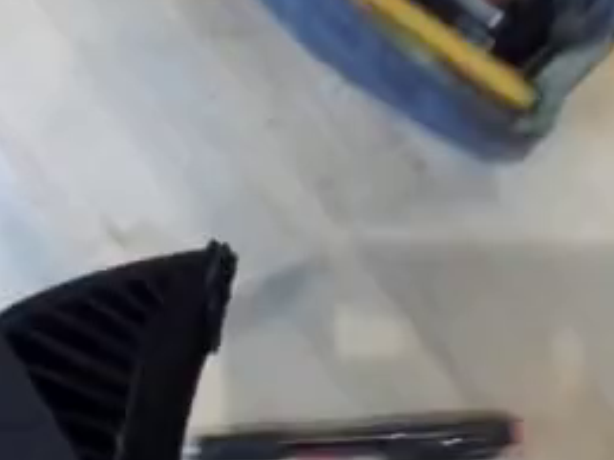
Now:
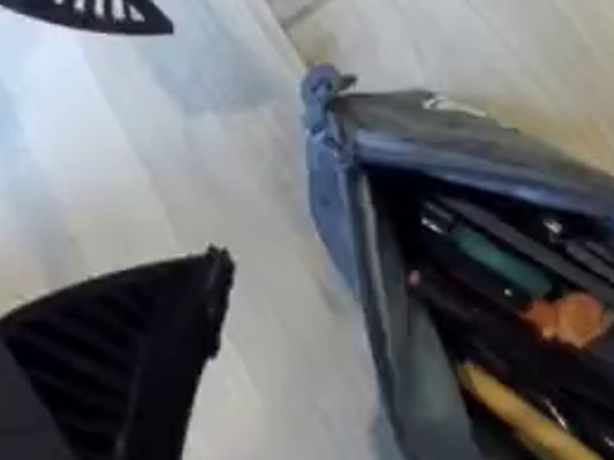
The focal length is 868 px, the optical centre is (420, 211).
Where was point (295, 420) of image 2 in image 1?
[86, 36]
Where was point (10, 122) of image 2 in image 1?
out of view
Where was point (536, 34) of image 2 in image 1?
out of view
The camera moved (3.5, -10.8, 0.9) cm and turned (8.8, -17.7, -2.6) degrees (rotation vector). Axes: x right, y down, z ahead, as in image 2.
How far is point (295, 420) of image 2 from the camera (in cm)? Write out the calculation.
Same point in image 1: (86, 36)
Lens distortion: small
Without the rotation = (86, 36) rotated by (-8.8, 17.7, 2.6) degrees = (378, 171)
Parallax in y = 171 - 420 = -249 px
Pixels from centre = 171 - 211 = -40 px
Depth = (focal length × move down - pixels from centre × move ahead) / parallax = (868 × (-10.8) - (-40) × 0.9) / (-249) = (-9374.4 - (-36)) / (-249) = -9338.4 / (-249) = 37.5 cm
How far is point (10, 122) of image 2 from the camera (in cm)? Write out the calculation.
Same point in image 1: out of view, so can't triangulate
Estimated depth ≈ 43.3 cm
